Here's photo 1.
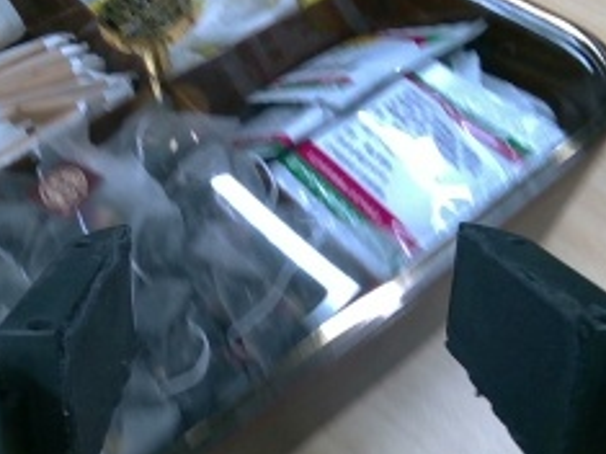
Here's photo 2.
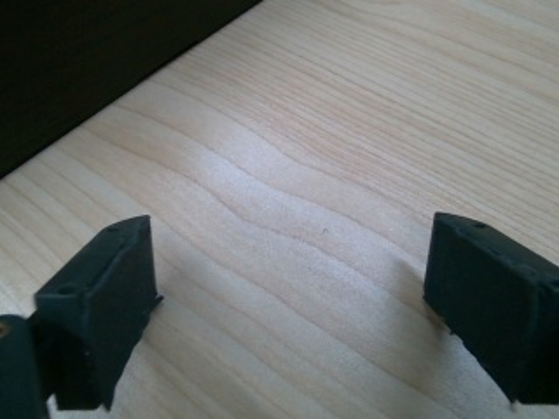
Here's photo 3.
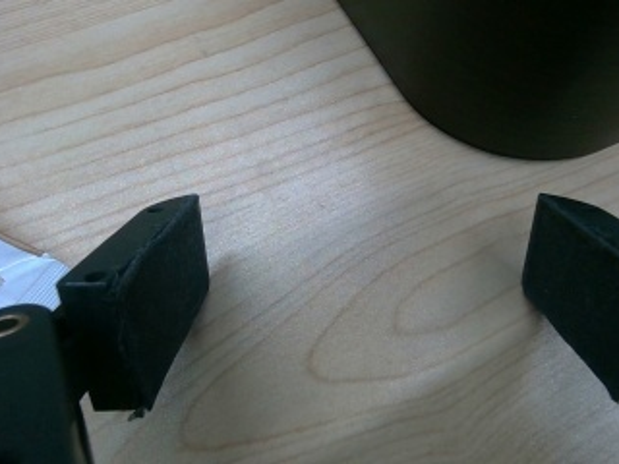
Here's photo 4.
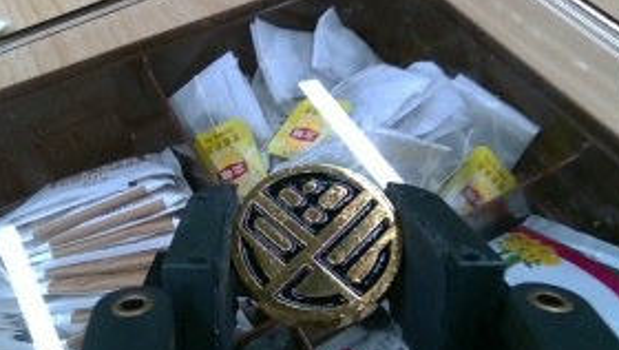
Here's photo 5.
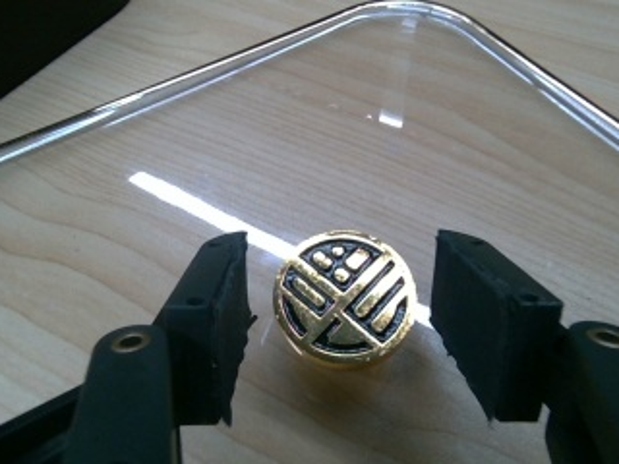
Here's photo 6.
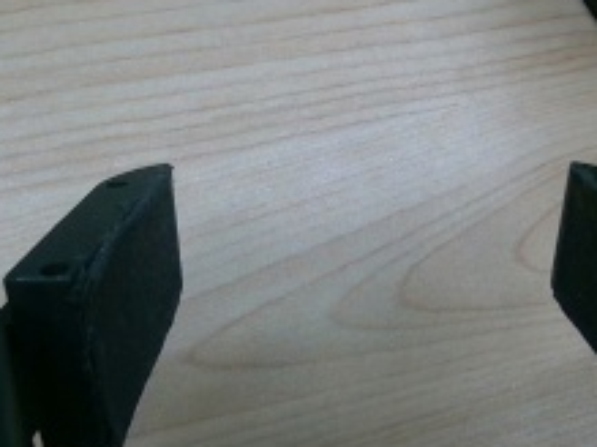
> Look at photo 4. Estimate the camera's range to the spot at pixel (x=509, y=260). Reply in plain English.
Somewhere near 171 mm.
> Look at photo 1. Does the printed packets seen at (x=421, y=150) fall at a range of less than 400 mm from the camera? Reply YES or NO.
YES.
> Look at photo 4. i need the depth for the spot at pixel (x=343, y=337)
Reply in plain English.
Around 173 mm.
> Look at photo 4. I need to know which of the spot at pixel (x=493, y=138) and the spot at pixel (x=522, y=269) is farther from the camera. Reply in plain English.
Probably the spot at pixel (x=493, y=138).
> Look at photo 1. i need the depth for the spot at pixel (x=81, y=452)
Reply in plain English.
The depth is 69 mm.
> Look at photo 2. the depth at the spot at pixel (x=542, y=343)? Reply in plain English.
That's 64 mm.
